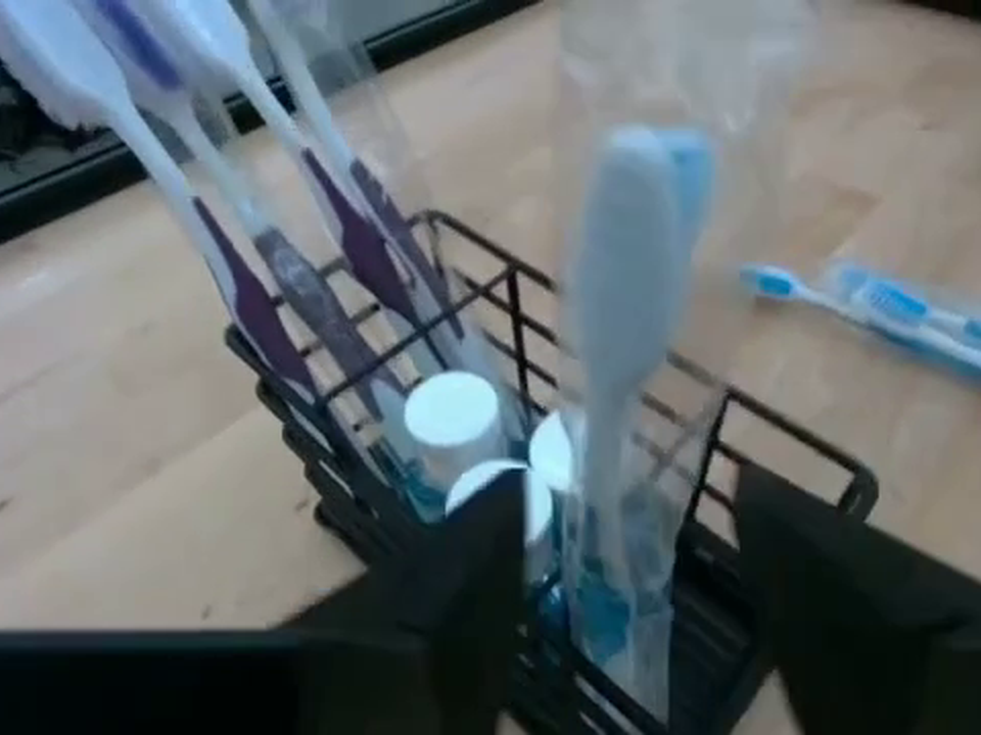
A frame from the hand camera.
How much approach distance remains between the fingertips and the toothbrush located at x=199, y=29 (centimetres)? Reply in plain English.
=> 6 cm forward.
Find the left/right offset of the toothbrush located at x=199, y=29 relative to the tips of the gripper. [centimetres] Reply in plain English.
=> Roughly 9 cm left.
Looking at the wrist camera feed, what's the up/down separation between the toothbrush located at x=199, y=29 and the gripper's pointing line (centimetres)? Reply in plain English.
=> I'd say 8 cm up.
